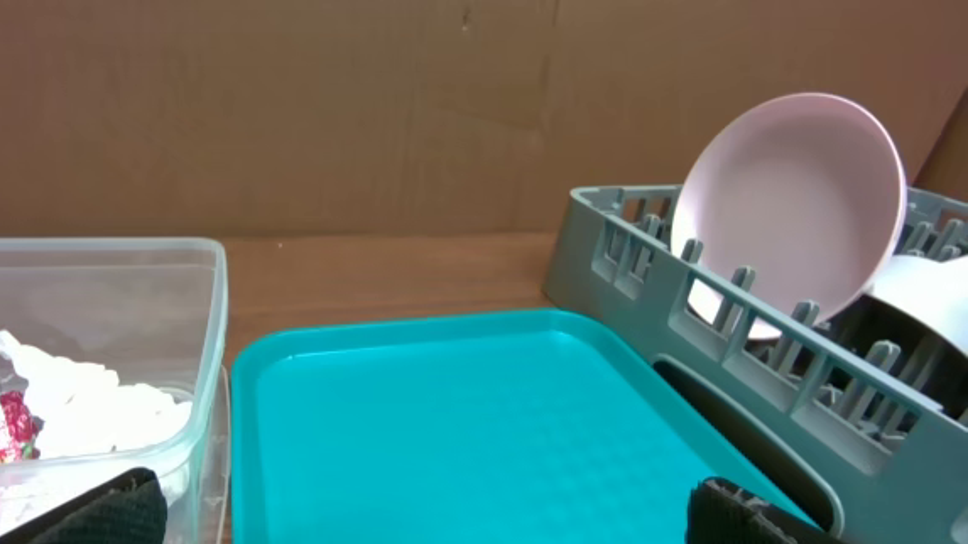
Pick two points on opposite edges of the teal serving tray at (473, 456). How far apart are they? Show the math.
Actual size ≈ 30.8 cm
Edge pixels: (233, 459), (745, 459)
Size in the image = 745 − 233 = 512 px
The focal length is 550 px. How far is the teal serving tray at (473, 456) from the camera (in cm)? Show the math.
Depth = focal length × actual size / size in the image = 550 × 30.8 / 512 = 33.1 cm
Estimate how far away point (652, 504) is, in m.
0.316
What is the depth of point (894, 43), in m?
0.682
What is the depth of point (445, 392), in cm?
38.5
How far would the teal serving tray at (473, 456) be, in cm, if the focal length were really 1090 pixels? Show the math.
Depth = focal length × actual size / size in the image = 1090 × 30.8 / 512 = 65.6 cm
